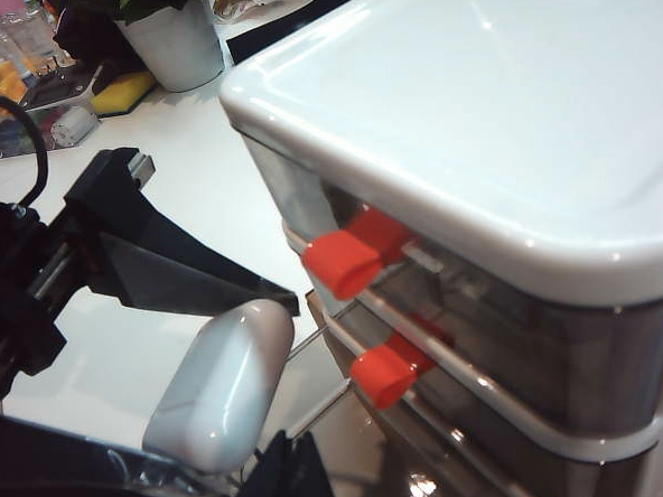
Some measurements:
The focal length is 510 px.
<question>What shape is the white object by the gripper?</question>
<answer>It is a rounded, elongated shape with smooth edges.</answer>
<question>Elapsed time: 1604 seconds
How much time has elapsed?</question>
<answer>1604 seconds have elapsed.</answer>
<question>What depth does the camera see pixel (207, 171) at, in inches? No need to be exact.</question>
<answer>~26 in</answer>
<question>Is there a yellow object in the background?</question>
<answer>Yes, there is.</answer>
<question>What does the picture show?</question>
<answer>A black gripper is by a smooth white rounded object, next to a small drawer unit with a white top and red handles on a white table.</answer>
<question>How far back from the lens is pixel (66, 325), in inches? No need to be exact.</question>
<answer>~20 in</answer>
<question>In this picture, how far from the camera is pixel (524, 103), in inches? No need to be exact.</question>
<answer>~4 in</answer>
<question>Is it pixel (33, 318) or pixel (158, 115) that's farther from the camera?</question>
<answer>pixel (158, 115)</answer>
